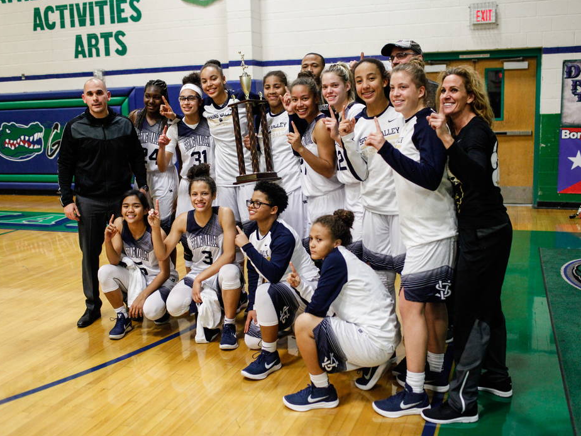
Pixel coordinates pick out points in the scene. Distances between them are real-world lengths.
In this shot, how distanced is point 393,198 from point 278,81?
151 cm

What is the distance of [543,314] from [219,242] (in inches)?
101

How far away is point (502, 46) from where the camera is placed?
28.2ft

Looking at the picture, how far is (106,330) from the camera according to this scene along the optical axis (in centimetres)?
457

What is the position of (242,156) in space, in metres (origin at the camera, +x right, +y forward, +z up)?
(-0.33, 4.03, 0.43)

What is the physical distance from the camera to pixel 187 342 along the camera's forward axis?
4271 millimetres

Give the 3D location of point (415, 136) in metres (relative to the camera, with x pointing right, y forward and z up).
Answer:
(0.63, 2.94, 0.41)

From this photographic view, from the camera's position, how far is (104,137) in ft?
15.3

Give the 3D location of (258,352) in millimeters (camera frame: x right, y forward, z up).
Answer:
(-226, 4058, -933)

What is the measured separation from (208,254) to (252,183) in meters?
0.72

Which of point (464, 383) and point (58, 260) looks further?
point (58, 260)

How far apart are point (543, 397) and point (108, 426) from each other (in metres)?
2.38

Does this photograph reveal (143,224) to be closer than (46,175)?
Yes

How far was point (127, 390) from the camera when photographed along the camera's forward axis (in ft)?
11.5

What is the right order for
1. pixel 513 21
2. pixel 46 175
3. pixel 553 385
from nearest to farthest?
1. pixel 553 385
2. pixel 513 21
3. pixel 46 175

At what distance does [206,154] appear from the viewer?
16.1ft

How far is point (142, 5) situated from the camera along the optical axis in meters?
10.3

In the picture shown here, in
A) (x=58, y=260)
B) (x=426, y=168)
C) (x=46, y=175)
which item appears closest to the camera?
(x=426, y=168)

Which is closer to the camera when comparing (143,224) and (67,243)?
(143,224)

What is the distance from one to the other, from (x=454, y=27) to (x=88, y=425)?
303 inches

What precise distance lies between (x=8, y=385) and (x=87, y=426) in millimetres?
887

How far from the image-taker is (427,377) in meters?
3.36

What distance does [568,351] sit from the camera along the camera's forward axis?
3772 mm
